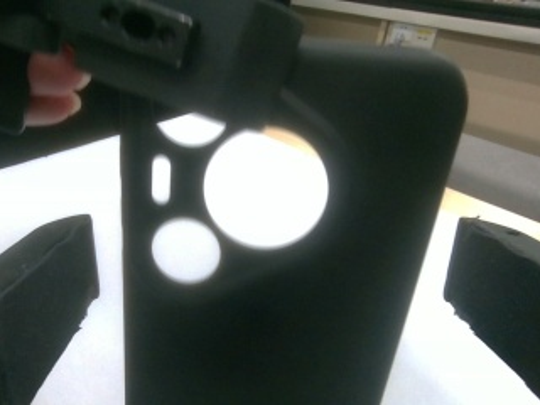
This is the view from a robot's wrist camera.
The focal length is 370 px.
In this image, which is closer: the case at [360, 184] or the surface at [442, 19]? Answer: The case at [360, 184]
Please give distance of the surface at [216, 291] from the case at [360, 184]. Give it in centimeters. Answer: 3.9 centimeters
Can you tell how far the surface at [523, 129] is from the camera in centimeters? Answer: 137.7 centimeters
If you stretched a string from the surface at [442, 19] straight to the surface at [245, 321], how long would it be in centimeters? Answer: 160.2 centimeters
